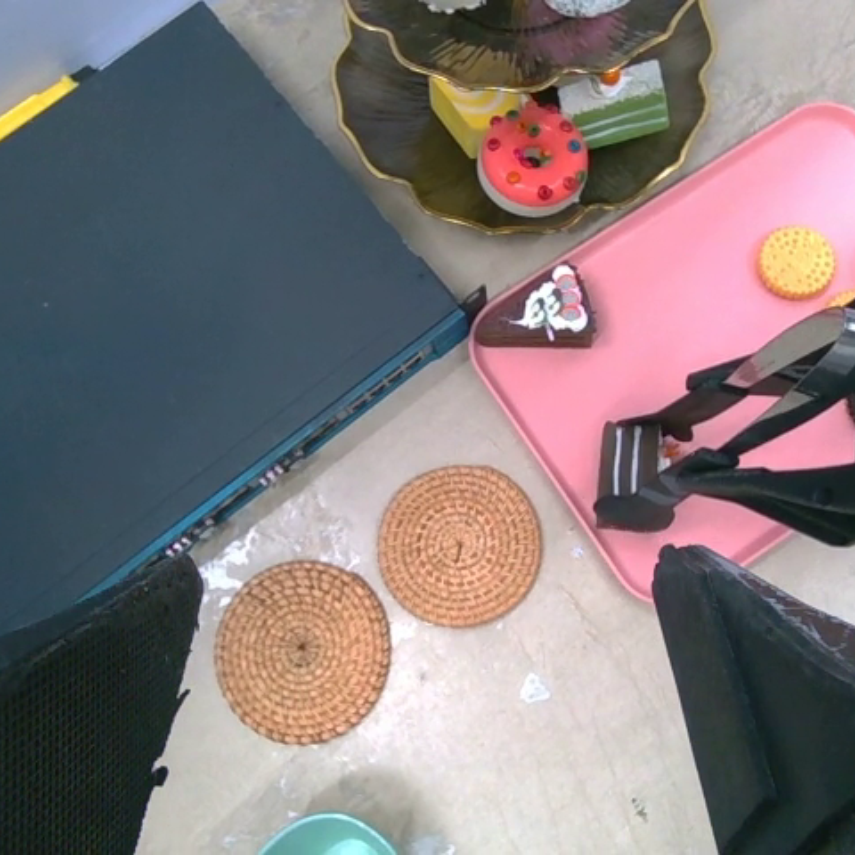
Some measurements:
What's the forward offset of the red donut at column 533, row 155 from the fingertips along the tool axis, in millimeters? About 357 mm along the axis.
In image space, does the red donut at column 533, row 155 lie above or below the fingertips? The red donut at column 533, row 155 appears above the fingertips in the camera image.
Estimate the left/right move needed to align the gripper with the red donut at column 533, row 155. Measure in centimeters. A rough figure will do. 4 cm right, approximately.
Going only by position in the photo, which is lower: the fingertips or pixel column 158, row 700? In the photo, pixel column 158, row 700 appears lower than the fingertips.
